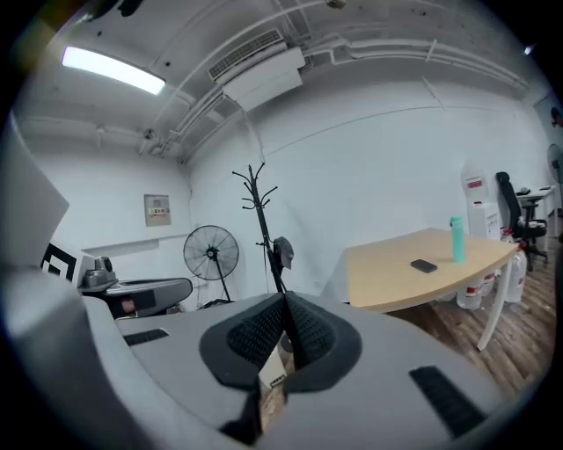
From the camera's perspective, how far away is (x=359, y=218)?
142.6 cm

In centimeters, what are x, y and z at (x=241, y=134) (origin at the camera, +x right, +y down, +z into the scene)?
(-70.3, -165.6, 205.6)

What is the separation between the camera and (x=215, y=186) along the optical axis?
237.3 centimetres

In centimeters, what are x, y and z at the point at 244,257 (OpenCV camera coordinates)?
(-60.9, 48.7, 214.7)

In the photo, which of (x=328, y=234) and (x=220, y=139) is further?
(x=220, y=139)

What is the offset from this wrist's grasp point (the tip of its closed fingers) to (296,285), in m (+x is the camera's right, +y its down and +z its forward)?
(0.218, 0.757, 1.688)

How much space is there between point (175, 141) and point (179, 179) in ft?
2.802

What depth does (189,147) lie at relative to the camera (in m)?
2.480

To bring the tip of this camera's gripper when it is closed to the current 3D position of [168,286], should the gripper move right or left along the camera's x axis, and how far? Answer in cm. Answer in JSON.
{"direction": "left", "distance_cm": 12.8}

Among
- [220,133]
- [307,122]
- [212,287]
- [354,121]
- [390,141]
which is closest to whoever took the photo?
[390,141]

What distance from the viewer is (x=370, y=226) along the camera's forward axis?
1374 mm

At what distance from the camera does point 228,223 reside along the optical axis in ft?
7.419

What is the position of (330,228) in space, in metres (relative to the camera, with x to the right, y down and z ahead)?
(0.599, 0.015, 1.571)

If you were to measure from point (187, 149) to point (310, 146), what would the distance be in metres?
2.846

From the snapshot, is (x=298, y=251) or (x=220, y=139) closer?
(x=298, y=251)

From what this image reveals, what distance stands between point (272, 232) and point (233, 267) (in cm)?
86.1

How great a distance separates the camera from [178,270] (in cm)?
218.4

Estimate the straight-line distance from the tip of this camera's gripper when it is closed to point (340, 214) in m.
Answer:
1.593

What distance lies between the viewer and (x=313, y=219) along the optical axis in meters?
1.649

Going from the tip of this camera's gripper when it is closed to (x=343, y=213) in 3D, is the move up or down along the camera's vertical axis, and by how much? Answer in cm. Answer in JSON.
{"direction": "up", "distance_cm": 22.6}

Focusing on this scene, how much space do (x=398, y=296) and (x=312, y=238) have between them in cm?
127.4

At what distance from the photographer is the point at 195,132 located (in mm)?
2192

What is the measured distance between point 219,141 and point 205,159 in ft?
1.665

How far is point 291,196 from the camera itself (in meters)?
1.756

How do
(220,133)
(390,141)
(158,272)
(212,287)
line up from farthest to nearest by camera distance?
1. (212,287)
2. (220,133)
3. (158,272)
4. (390,141)

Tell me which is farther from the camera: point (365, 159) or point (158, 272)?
point (158, 272)

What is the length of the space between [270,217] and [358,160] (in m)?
1.371
